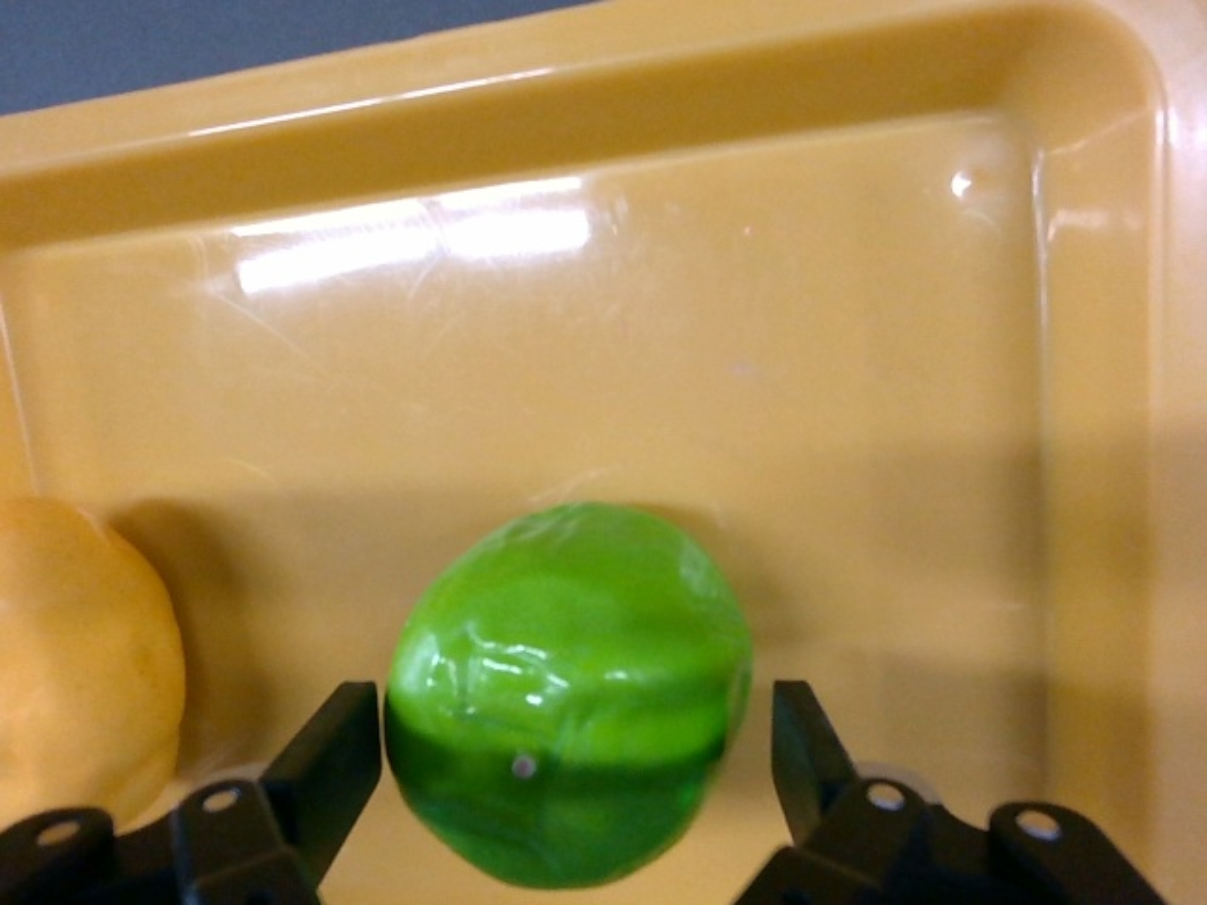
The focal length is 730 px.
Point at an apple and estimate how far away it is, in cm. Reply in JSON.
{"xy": [564, 660], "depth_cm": 12.6}
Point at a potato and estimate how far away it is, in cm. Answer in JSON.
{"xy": [74, 660], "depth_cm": 16.5}
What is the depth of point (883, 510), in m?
0.18
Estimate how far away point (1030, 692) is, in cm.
17.5
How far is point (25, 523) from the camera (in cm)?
16.9
